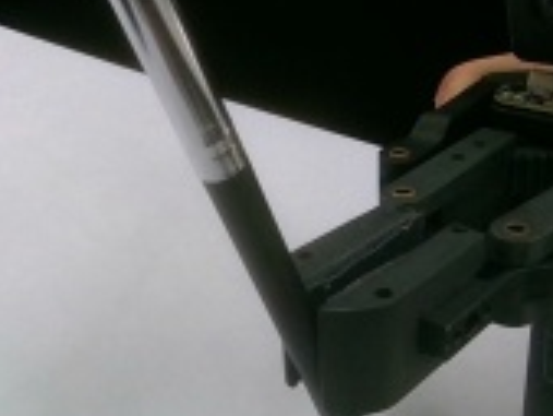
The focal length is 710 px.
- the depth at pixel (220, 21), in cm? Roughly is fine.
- It's 114 cm away.
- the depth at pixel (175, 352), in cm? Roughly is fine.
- It's 28 cm away.
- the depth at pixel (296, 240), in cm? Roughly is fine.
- It's 38 cm away.
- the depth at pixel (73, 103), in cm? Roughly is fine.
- It's 46 cm away.
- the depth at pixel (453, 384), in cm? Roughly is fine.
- It's 31 cm away.
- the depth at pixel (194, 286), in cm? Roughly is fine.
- It's 32 cm away.
